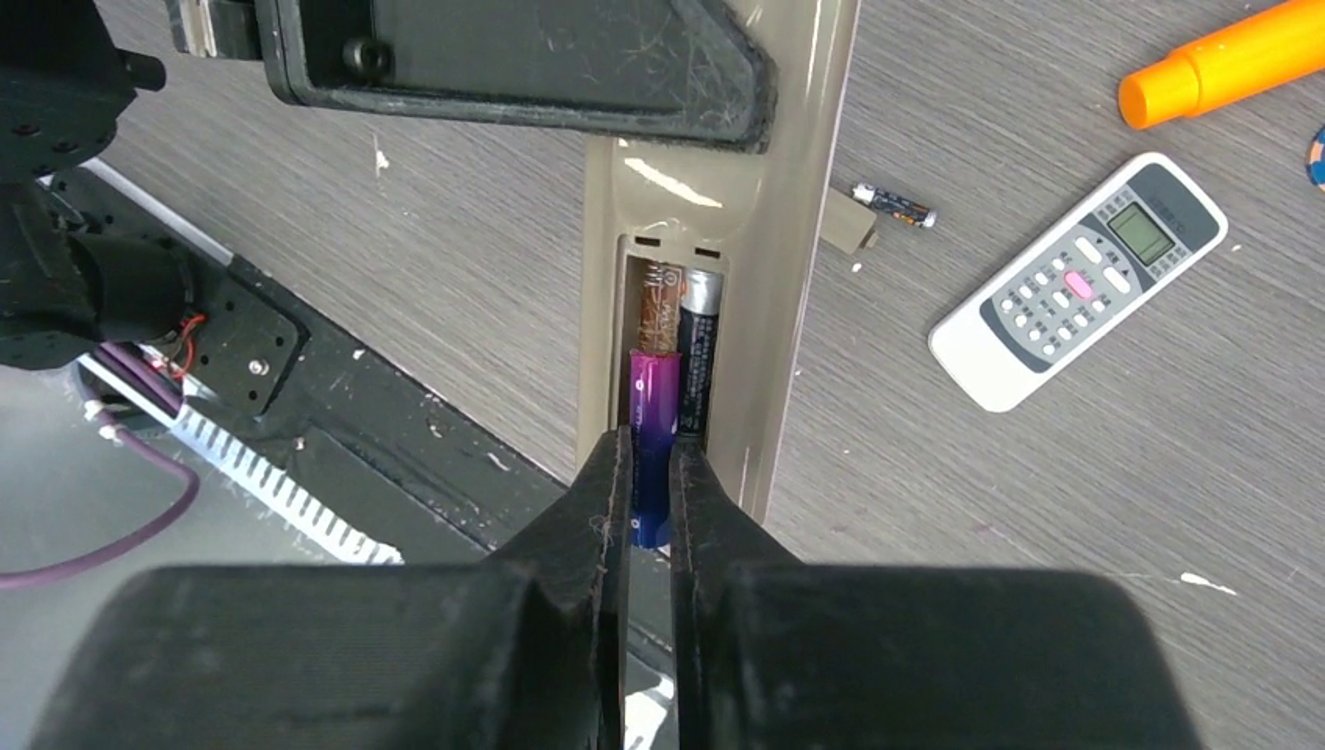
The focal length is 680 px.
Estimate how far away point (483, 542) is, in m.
0.407
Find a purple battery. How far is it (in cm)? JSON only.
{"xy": [655, 367], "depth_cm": 14.1}
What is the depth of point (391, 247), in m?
0.398
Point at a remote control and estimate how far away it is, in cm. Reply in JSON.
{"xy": [1142, 227], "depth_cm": 30.9}
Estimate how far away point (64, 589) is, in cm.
47.3
